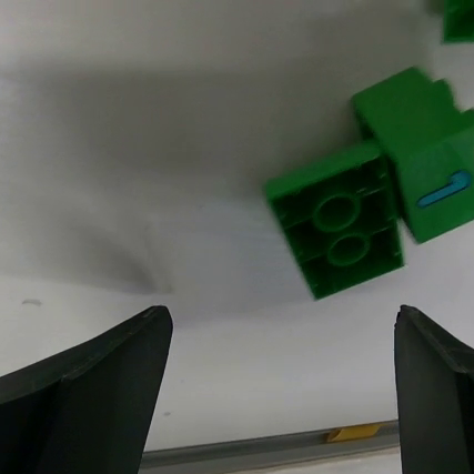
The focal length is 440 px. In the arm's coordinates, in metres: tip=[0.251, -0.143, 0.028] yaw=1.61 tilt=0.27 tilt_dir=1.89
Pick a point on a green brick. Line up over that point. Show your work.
Green brick: at (470, 19)
Spot straight below the gripper: (255, 280)
Error right in the image ≈ 0.051 m
Error up in the image ≈ 0.088 m
Image right, in the arm's axes = (cos(yaw), sin(yaw)) = (cos(1.61), sin(1.61)) = (-0.039, 0.999)
Image up, in the arm's axes = (-sin(yaw), cos(yaw)) = (-0.999, -0.039)
Move = error right × image right + error up × image up = 0.051 × (-0.039, 0.999) + 0.088 × (-0.999, -0.039) = (-0.090, 0.048) m
Goal = tip + move = (0.251, -0.143) + (-0.090, 0.048) = (0.161, -0.095) m
Length of the move = √((-0.090)² + 0.048²) = 0.102 m
Lined up before the move (within 0.02 m)? 0.102 ≥ 0.02, so no
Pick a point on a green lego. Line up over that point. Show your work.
Green lego: at (429, 139)
Spot straight below the gripper: (255, 280)
Error right in the image ≈ 0.039 m
Error up in the image ≈ 0.069 m
Image right, in the arm's axes = (cos(yaw), sin(yaw)) = (cos(1.61), sin(1.61)) = (-0.039, 0.999)
Image up, in the arm's axes = (-sin(yaw), cos(yaw)) = (-0.999, -0.039)
Move = error right × image right + error up × image up = 0.039 × (-0.039, 0.999) + 0.069 × (-0.999, -0.039) = (-0.070, 0.036) m
Goal = tip + move = (0.251, -0.143) + (-0.070, 0.036) = (0.181, -0.107) m
Length of the move = √((-0.070)² + 0.036²) = 0.079 m
Lined up before the move (within 0.02 m)? 0.079 ≥ 0.02, so no
